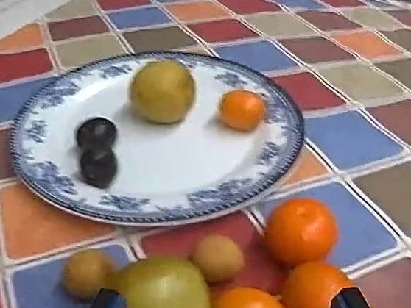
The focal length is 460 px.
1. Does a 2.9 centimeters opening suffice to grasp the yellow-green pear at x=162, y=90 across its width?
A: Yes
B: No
B
